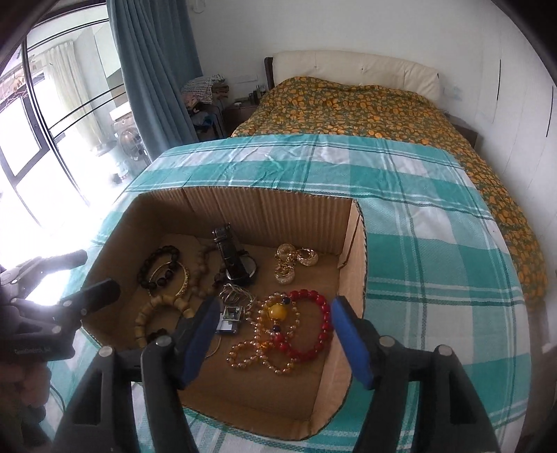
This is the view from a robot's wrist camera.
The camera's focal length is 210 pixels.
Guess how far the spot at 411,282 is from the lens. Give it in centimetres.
It's about 21.6 cm away.
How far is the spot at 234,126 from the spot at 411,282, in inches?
~93.2 in
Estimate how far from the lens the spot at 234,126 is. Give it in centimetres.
The camera is 208.8 cm from the spot at 234,126.
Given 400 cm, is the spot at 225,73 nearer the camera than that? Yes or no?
yes
